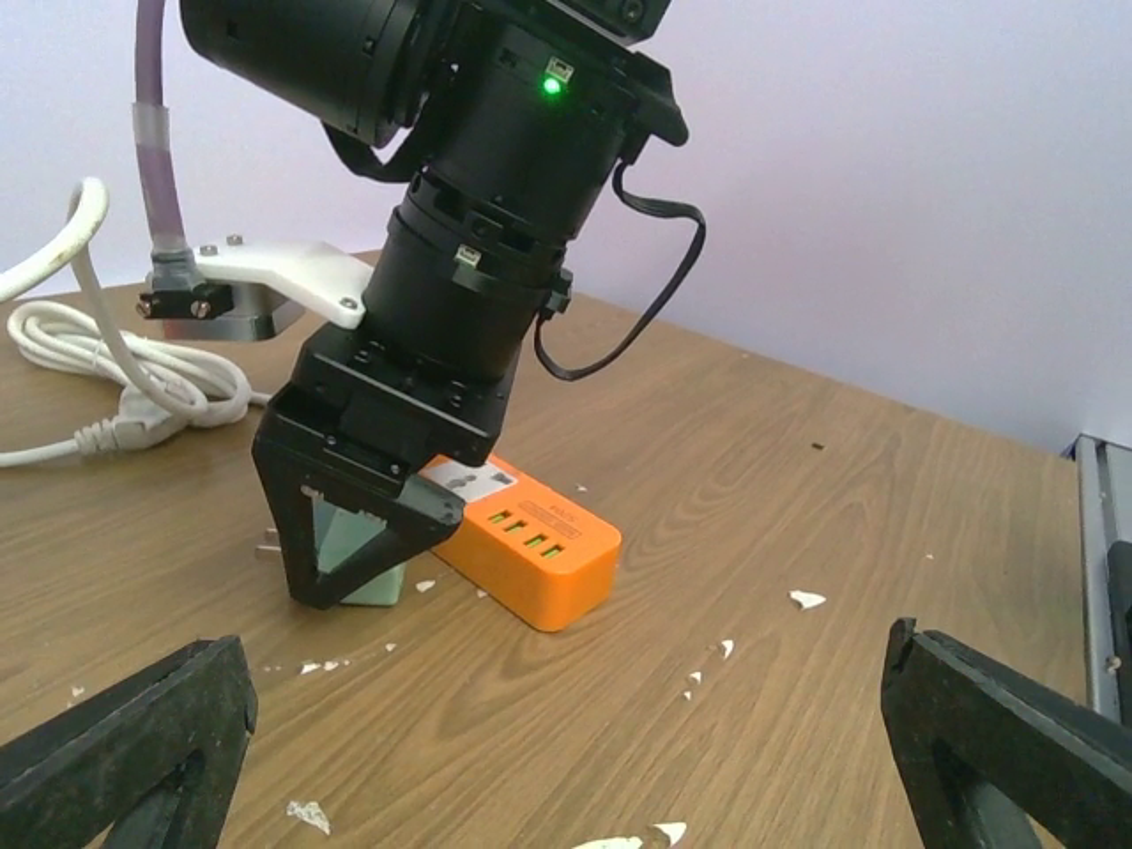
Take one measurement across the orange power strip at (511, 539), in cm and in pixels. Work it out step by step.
Physical size ≈ 5.6 cm
Edges: (482, 588), (544, 486)
Size in pixels = √((544 − 482)² + (588 − 486)²) = 119 px
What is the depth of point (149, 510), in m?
0.324
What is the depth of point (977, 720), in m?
0.079
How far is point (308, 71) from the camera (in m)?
0.190
